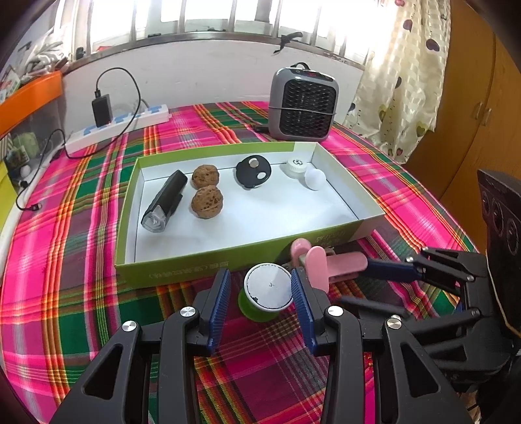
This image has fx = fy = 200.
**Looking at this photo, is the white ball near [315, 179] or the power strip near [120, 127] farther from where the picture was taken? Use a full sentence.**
For the white ball near [315, 179] versus the power strip near [120, 127], the deeper object is the power strip.

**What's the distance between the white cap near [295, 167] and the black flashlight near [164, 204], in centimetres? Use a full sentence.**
The distance from the white cap near [295, 167] to the black flashlight near [164, 204] is 15.8 cm.

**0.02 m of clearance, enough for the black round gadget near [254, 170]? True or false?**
false

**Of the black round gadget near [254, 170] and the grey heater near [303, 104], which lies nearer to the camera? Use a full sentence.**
For the black round gadget near [254, 170] versus the grey heater near [303, 104], closer to the camera is the black round gadget.

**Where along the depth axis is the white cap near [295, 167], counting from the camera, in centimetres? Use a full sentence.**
The white cap near [295, 167] lies at roughly 23.9 cm from the camera.

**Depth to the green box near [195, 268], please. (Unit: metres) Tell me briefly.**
The depth of the green box near [195, 268] is 0.133 m.

